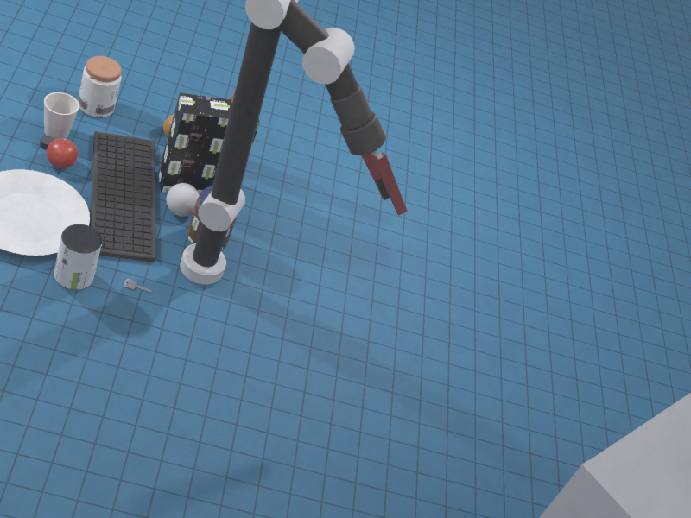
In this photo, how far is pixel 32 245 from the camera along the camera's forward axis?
216.6 centimetres

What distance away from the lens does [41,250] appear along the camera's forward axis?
2.154 metres

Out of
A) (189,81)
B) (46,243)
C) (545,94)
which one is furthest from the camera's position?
(545,94)

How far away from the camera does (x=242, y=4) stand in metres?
2.981

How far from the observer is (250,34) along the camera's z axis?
6.175ft

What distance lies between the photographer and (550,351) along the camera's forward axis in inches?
95.57

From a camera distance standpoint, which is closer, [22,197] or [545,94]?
[22,197]

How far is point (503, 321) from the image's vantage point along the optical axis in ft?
8.030

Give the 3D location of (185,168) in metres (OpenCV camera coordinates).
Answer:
(-0.333, -0.188, 2.355)

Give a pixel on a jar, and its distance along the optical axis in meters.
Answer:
(99, 86), 2.427 meters

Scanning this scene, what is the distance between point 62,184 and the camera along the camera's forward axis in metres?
2.290

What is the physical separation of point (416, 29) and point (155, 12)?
75.4cm

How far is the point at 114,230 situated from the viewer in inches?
88.68

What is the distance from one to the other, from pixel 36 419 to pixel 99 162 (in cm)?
65.7

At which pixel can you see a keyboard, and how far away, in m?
(123, 196), 2.328 m

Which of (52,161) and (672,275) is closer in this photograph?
(52,161)

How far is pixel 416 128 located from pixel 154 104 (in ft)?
2.189

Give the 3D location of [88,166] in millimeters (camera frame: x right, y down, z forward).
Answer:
(-539, -195, 2378)

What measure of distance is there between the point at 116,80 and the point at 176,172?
0.263 metres
